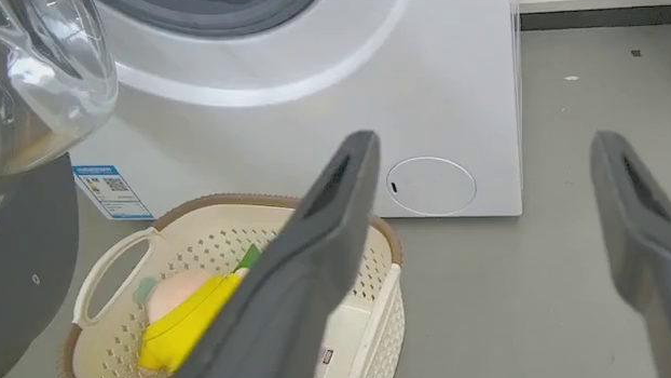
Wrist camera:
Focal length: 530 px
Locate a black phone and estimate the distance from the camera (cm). I don't see any black phone in this image.
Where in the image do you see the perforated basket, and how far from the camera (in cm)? (111,338), 62 cm
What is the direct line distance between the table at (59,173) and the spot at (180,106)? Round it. I don't see the table anywhere in the frame.
